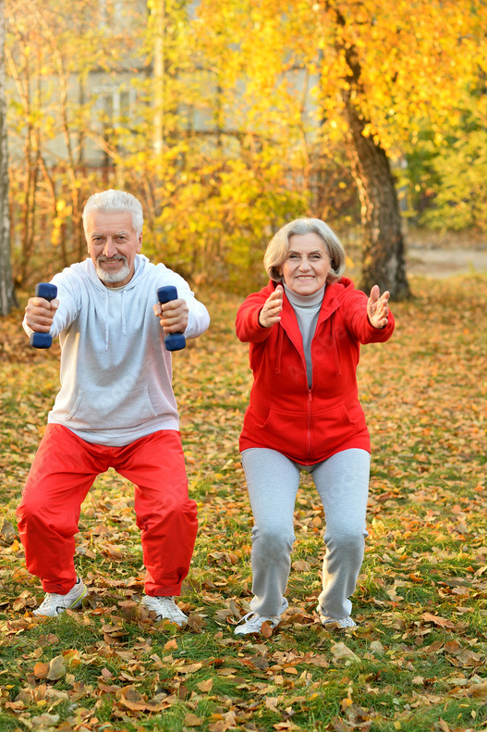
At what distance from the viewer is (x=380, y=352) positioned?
39.4 ft

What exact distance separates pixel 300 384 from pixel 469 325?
428 inches

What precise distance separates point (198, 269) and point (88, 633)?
39.5ft

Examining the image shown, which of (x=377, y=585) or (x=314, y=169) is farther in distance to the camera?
(x=314, y=169)

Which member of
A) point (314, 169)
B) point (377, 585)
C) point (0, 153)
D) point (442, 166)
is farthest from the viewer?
point (442, 166)

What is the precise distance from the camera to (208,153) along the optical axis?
1541 cm

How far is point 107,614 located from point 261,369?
1381mm

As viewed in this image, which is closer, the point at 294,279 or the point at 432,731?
the point at 432,731

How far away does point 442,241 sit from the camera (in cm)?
2930

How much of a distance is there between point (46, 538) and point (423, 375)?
7262 millimetres

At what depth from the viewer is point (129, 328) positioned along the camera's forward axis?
4.00 m

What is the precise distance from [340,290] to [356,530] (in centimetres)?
107

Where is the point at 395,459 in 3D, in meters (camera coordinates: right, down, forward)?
(1.22, 0.75, 7.17)

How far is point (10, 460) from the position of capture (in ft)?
22.1

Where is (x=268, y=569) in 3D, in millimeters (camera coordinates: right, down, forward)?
(108, 882, 3873)

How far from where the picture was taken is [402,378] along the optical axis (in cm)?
1029

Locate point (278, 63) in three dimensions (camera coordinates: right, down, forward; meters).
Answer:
(0.59, -5.04, 14.84)

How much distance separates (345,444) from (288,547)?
1.70ft

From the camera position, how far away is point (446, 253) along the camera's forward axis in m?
27.1

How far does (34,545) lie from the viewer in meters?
3.89

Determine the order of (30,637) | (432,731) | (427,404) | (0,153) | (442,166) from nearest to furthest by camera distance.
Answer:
(432,731), (30,637), (427,404), (0,153), (442,166)

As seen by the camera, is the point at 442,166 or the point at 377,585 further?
the point at 442,166

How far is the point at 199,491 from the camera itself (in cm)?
620
